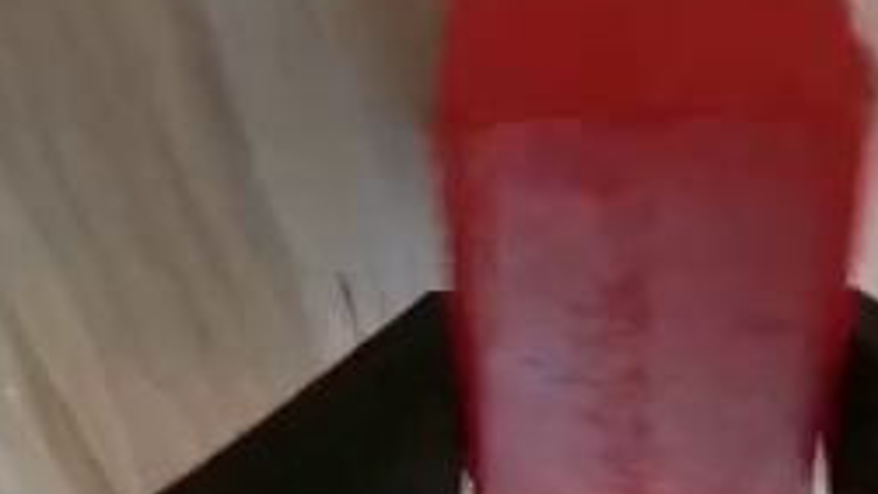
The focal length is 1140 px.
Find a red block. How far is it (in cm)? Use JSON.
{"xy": [652, 222], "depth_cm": 8.0}
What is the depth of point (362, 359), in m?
0.089
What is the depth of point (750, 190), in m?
0.078
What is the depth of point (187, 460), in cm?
15.0
